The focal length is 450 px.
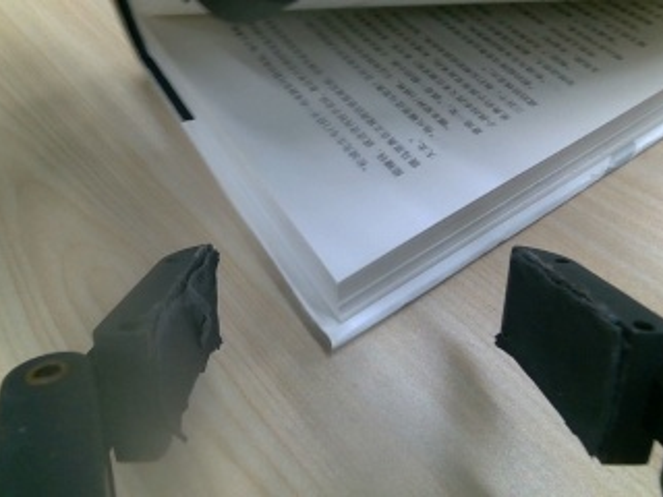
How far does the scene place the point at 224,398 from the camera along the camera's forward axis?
12.0 centimetres

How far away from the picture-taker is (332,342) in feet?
0.419

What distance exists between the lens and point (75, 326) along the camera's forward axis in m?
0.129

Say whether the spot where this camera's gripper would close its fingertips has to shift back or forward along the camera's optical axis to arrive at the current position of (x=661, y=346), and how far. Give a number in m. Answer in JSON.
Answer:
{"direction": "back", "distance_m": 0.046}

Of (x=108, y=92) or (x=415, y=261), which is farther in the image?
(x=108, y=92)

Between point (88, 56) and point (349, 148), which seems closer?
point (349, 148)

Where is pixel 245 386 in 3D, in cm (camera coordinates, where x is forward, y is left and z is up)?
(12.1, 2.3, -3.7)

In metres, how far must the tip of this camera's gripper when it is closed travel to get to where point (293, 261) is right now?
0.034

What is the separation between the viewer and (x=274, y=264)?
141mm

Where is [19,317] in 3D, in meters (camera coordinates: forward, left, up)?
(0.131, 0.093, -0.021)

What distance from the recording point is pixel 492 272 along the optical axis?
0.139 metres

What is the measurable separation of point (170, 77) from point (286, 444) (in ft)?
0.492

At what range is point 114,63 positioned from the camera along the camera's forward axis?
192mm

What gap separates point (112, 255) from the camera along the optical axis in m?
0.142

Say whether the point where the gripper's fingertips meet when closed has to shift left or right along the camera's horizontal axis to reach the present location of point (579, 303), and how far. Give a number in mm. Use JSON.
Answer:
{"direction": "right", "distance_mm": 35}

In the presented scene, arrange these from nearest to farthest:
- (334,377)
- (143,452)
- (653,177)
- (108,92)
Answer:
1. (143,452)
2. (334,377)
3. (653,177)
4. (108,92)

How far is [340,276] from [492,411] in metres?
0.053

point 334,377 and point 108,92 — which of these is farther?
point 108,92

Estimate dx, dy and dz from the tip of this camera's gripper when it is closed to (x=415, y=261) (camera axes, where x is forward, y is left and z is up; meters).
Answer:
(0.027, -0.020, 0.002)

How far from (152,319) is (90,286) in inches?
3.49

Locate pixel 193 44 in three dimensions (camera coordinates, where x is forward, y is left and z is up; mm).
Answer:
(190, 59, 87)

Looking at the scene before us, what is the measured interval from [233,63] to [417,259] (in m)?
0.114

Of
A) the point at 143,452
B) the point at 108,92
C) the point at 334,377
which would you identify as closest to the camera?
the point at 143,452

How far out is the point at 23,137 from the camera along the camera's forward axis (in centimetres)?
16.9

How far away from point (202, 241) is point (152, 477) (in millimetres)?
69

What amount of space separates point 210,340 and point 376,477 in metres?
0.056

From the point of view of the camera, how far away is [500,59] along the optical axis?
0.606 feet
